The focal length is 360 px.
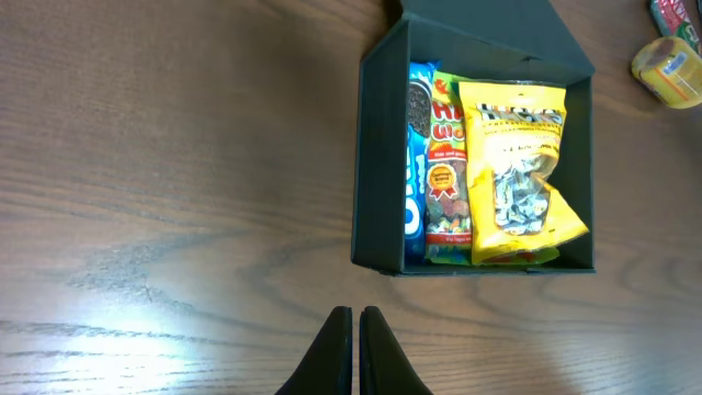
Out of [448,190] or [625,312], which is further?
[625,312]

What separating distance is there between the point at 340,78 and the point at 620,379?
1.575ft

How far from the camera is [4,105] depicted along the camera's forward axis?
226 millimetres

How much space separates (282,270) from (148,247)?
0.320ft

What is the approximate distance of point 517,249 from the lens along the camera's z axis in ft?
1.006

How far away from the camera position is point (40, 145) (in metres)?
0.231

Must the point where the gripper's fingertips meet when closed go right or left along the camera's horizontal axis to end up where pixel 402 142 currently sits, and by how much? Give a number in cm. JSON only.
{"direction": "right", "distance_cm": 3.4}

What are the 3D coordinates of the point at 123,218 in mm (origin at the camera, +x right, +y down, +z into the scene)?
(-161, 14, 246)

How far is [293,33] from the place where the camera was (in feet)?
0.987

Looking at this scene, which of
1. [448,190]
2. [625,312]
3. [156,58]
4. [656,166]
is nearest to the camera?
[156,58]

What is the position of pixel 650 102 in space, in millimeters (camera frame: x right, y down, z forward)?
(410, -132, 487)

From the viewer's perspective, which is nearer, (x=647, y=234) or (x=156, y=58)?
(x=156, y=58)

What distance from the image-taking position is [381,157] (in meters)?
0.276

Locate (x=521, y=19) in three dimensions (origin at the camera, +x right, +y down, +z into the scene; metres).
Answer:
(0.150, -0.160, 0.316)

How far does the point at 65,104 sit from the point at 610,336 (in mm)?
586

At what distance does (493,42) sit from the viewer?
280mm

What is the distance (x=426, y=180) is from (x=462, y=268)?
78mm

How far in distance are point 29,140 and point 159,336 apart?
0.510 ft

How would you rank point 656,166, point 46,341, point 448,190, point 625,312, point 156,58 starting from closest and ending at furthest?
point 46,341 < point 156,58 < point 448,190 < point 625,312 < point 656,166

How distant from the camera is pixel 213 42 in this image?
276mm

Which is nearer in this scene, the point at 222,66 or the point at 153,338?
the point at 153,338

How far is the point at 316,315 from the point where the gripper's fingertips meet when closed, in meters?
0.210

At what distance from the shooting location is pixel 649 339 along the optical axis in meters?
0.453

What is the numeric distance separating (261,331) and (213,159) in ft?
0.453

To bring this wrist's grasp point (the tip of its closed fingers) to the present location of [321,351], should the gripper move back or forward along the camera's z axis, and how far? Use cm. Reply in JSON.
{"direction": "back", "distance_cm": 2.8}

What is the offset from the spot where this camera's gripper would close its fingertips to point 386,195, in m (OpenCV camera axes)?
(0.025, -0.035, 0.166)

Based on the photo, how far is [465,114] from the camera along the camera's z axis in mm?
310
